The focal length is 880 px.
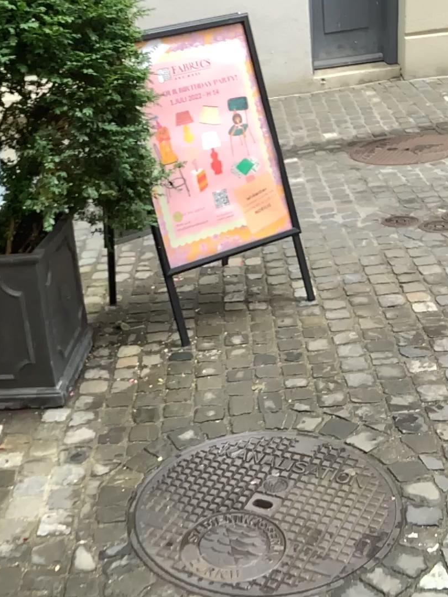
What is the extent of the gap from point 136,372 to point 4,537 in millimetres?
931

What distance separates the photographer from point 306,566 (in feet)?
7.01

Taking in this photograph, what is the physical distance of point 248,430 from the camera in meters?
2.72

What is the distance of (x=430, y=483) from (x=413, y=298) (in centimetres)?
119

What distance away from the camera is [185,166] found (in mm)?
3303

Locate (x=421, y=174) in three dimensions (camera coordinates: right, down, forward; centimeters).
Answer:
(112, -70, 500)

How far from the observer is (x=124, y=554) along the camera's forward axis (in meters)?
2.23

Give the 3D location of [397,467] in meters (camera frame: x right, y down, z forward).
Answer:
(0.47, 0.46, 2.46)

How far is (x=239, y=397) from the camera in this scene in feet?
9.53

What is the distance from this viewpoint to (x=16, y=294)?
2.83 meters

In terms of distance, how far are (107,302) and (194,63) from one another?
1.05 metres

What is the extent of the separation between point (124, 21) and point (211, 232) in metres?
0.87

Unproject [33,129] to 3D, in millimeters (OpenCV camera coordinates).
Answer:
(-643, -572, 2928)

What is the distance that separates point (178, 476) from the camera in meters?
2.54

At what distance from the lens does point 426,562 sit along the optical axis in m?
2.11

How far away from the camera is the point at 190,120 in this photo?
3.30 m
